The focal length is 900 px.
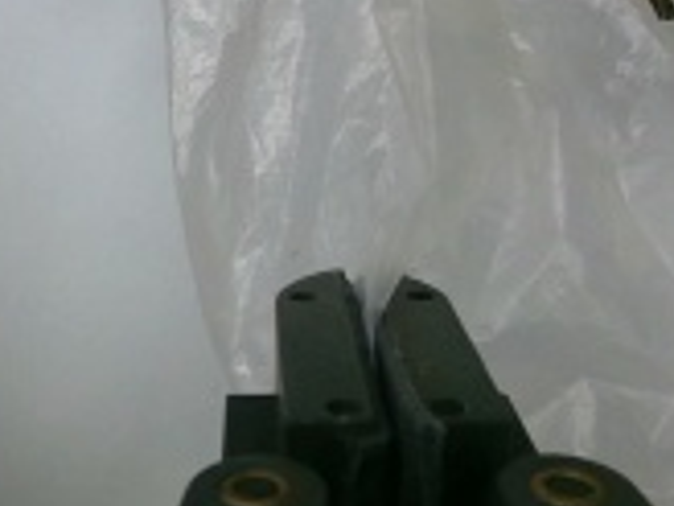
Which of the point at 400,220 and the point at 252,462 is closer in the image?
the point at 252,462

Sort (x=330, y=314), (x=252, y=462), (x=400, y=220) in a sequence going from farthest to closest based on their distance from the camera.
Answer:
(x=400, y=220) > (x=330, y=314) > (x=252, y=462)

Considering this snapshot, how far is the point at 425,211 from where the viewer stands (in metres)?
0.139

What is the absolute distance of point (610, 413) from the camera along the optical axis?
0.127 metres

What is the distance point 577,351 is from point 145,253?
0.309 feet

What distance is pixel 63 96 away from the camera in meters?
0.218

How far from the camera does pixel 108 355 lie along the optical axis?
17.7cm

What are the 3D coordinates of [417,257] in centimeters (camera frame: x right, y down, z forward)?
(1.2, 0.1, 13.4)

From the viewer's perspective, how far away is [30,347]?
0.183m

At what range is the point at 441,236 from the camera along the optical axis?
0.140 meters

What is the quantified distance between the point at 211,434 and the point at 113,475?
21 millimetres

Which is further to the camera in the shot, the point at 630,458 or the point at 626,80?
the point at 626,80

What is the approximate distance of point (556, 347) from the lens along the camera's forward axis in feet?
0.439

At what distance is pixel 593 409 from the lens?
12.7cm

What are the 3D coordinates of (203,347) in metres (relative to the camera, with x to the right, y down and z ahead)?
(-0.026, 0.018, 0.172)

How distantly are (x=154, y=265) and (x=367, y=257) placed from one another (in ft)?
0.219

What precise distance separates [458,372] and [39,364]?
0.119 meters

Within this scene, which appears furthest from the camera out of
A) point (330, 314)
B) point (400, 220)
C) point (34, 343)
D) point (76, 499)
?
point (34, 343)

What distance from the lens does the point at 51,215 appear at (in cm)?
20.0

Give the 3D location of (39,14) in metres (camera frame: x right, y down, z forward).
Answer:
(-0.080, -0.063, 0.235)

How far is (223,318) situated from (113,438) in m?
0.032

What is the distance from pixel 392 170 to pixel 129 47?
4.10 inches

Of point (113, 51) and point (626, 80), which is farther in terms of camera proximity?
point (113, 51)
